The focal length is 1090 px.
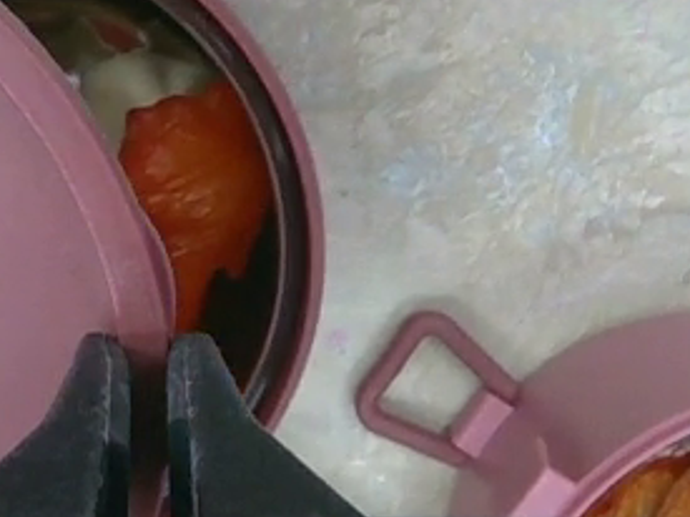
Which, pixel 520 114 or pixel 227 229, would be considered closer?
pixel 227 229

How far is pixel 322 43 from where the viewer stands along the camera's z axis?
12.06 inches

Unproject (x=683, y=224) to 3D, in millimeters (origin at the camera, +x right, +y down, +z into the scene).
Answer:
(94, -10, 327)

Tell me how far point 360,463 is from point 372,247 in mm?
64

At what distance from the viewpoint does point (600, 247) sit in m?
0.326

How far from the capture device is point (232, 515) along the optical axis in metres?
0.083

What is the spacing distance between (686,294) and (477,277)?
59 millimetres

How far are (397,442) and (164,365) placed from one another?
21.3 centimetres

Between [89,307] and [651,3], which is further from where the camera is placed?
[651,3]

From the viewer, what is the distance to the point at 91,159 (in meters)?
0.135

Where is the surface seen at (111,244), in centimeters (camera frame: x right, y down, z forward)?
(-3.0, -0.2, 13.7)

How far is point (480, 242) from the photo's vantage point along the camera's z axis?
32.1 cm

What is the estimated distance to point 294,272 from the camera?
225 millimetres

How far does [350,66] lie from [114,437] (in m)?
0.219

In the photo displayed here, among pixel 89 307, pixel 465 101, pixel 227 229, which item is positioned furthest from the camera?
pixel 465 101

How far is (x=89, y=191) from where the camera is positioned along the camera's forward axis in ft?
0.445

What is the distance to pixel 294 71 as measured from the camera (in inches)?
12.08

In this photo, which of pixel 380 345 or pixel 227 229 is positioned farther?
pixel 380 345

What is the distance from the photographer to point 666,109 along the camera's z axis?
0.320m

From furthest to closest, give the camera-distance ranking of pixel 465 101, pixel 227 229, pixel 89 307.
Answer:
pixel 465 101 → pixel 227 229 → pixel 89 307

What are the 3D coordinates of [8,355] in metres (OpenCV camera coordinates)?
(-0.047, 0.014, 0.148)

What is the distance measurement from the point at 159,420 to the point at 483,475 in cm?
22.4
